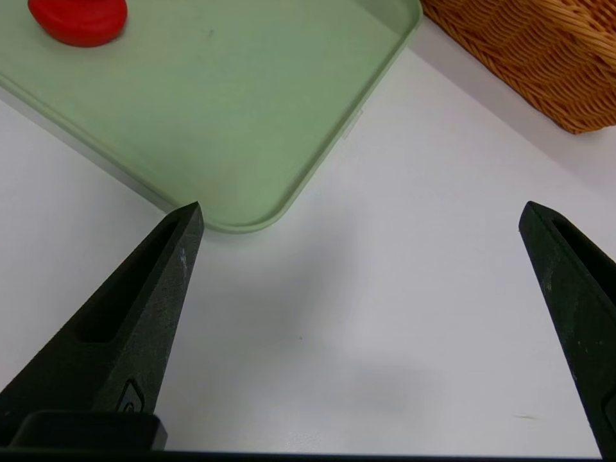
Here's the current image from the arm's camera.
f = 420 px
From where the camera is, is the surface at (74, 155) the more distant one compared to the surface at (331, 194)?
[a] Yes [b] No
[b] No
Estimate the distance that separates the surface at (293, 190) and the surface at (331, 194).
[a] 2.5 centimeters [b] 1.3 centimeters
[a] 2.5 centimeters
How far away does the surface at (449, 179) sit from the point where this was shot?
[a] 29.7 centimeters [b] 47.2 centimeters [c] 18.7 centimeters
[a] 29.7 centimeters
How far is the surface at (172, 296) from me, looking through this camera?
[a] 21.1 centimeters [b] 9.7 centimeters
[b] 9.7 centimeters
